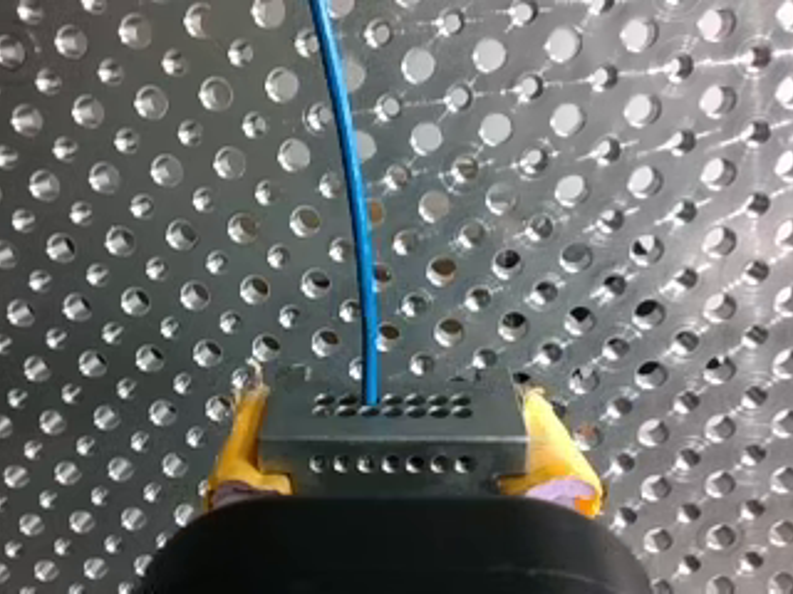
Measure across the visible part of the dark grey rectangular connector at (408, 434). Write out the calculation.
Actual span ≈ 4.0 cm
Edge pixels: (261, 431), (526, 437)
Span in the image = sqrt((526 - 261)^2 + (437 - 431)^2) = 265 px
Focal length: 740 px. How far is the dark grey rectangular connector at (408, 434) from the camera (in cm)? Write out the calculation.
Distance = focal length * actual span / span in the image = 740 * 4.0 / 265 = 11.2 cm
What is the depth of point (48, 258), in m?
0.241
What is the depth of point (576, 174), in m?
0.217
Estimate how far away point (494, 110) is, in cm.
21.3
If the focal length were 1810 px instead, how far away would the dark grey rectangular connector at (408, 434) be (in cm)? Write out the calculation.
Distance = focal length * actual span / span in the image = 1810 * 4.0 / 265 = 27.3 cm
